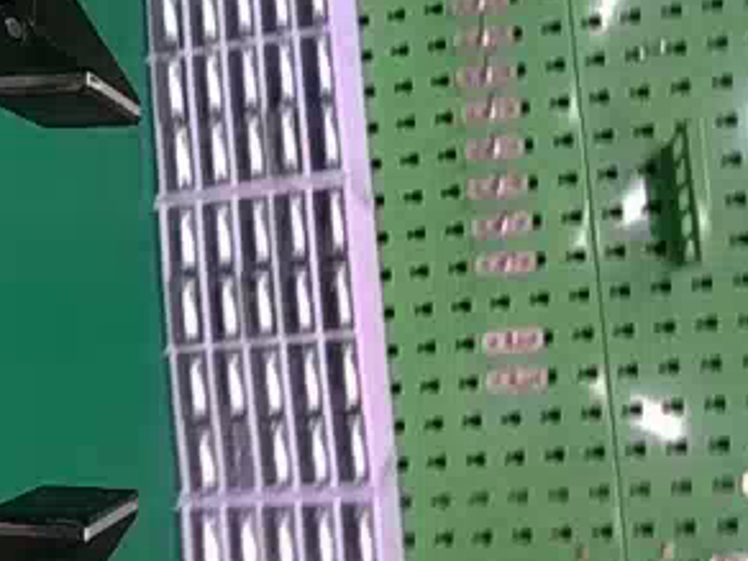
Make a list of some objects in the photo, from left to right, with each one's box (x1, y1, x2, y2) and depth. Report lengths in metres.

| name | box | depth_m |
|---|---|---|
| silver metal part | [456, 64, 517, 90] | 0.726 |
| silver metal part | [456, 26, 515, 51] | 0.726 |
| silver metal part | [464, 95, 523, 123] | 0.721 |
| silver metal part | [466, 174, 530, 200] | 0.715 |
| silver metal part | [466, 136, 525, 161] | 0.720 |
| silver metal part | [471, 210, 533, 241] | 0.714 |
| silver metal part | [476, 251, 538, 277] | 0.714 |

